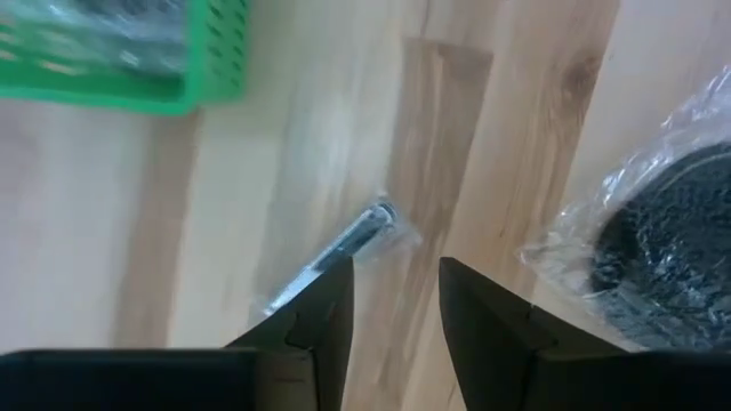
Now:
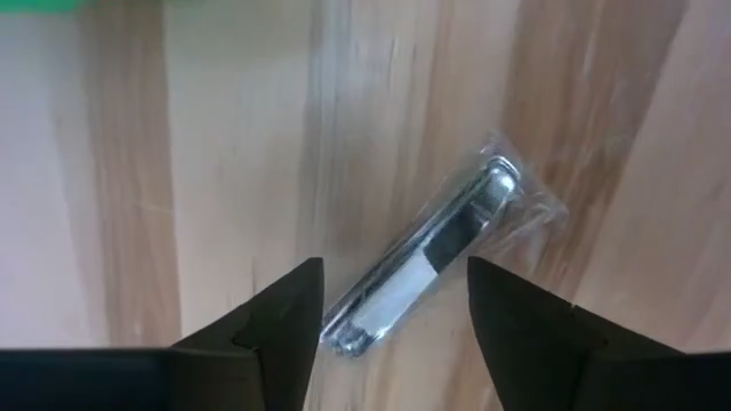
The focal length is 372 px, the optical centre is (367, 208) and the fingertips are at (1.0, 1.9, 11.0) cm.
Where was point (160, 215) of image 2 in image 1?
[177, 226]
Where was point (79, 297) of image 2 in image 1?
[105, 284]
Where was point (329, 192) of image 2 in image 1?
[284, 218]
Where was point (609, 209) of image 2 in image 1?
[446, 241]
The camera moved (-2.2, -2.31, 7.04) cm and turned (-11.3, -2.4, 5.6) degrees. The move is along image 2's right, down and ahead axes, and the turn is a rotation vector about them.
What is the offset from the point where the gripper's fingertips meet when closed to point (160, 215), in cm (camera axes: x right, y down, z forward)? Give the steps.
In image 1: (177, 226)
Lens distortion: small
Without the rotation = (177, 226) rotated by (11.3, 2.4, -5.6) degrees = (194, 170)
Shift in y = 170 - 215 = -45 px
Pixels from centre = 170 - 208 = -38 px
Depth = (focal length * move down - pixels from centre * move ahead) / shift = (372 * (-2.31) - (-38) * 7.04) / (-45) = (-859.32 - (-267.52)) / (-45) = -591.8 / (-45) = 13.2 cm
Right of the camera = (x - centre x) * depth / focal length = (160 - 367) * 13.2 / 372 = -7.3 cm
Down from the camera = (y - centre y) * depth / focal length = (215 - 208) * 13.2 / 372 = 0.2 cm
Offset = (right, down, depth) - fingertips = (-7.3, 0.2, 13.2) - (1.0, 1.9, 11.0) = (-8.3, -1.7, 2.2) cm
Between the fingers? no
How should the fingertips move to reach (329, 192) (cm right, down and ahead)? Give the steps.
In image 1: (284, 218)
Lens distortion: small
Without the rotation = (284, 218) rotated by (11.3, 2.4, -5.6) degrees = (297, 152)
Shift in y = 152 - 192 = -40 px
Pixels from centre = 152 - 208 = -56 px
Depth = (focal length * move down - pixels from centre * move ahead) / shift = (372 * (-2.31) - (-56) * 7.04) / (-40) = (-859.32 - (-394.24)) / (-40) = -465.08 / (-40) = 11.6 cm
Right of the camera = (x - centre x) * depth / focal length = (329 - 367) * 11.6 / 372 = -1.2 cm
Down from the camera = (y - centre y) * depth / focal length = (192 - 208) * 11.6 / 372 = -0.5 cm
Offset = (right, down, depth) - fingertips = (-1.2, -0.5, 11.6) - (1.0, 1.9, 11.0) = (-2.2, -2.4, 0.6) cm
Between the fingers? no
